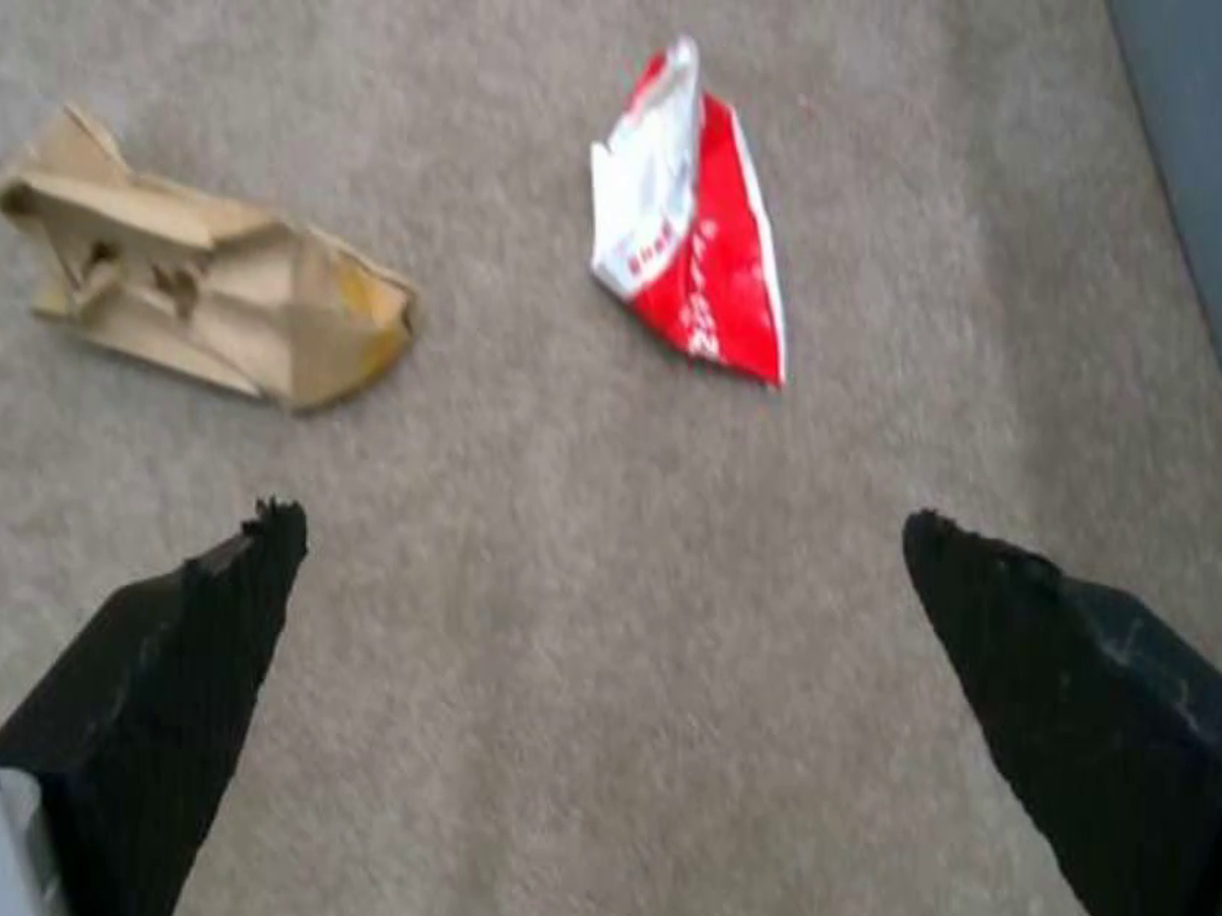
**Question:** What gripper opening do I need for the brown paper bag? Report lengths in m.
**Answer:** 0.079 meters

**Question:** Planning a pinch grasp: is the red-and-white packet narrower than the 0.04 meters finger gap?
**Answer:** nope

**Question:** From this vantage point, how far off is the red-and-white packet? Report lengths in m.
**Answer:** 0.350 meters

